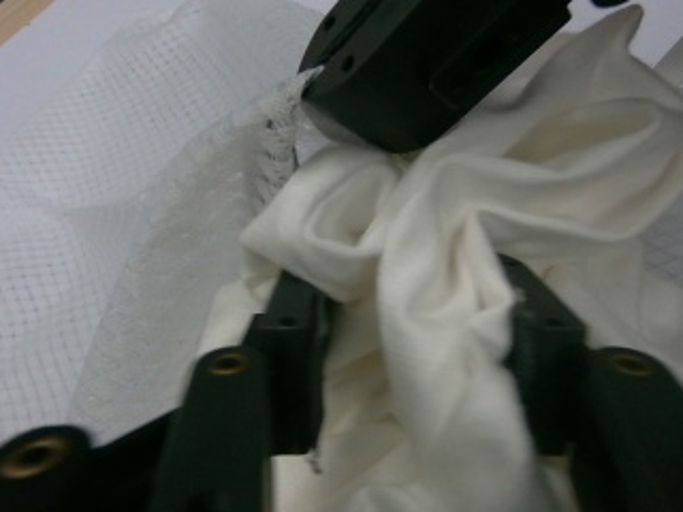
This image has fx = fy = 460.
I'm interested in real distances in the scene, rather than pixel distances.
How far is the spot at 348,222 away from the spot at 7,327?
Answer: It comes to 21.2 cm.
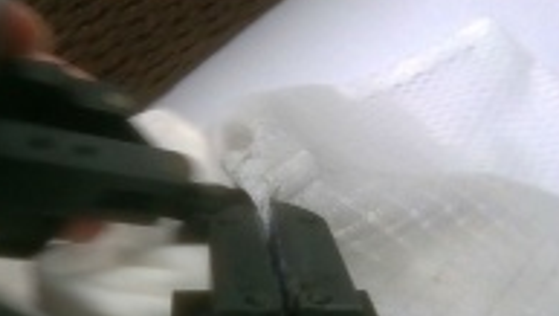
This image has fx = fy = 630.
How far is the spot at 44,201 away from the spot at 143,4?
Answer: It comes to 22.6 cm.
